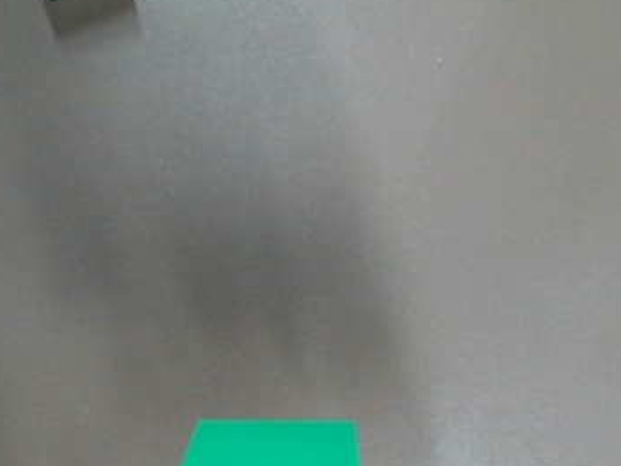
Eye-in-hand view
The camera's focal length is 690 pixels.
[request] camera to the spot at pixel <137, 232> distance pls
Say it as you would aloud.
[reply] twenty-seven centimetres
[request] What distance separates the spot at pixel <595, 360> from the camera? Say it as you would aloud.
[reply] twenty-five centimetres
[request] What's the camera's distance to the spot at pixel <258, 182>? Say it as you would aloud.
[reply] twenty-seven centimetres
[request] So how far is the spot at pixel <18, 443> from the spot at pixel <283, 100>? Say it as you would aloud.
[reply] seventeen centimetres
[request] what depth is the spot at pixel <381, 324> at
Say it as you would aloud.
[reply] twenty-six centimetres
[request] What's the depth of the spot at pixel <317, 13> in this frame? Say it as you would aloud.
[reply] twenty-eight centimetres
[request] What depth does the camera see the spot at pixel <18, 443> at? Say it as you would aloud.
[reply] twenty-six centimetres
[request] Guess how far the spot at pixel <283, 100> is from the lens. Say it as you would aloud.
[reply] twenty-eight centimetres
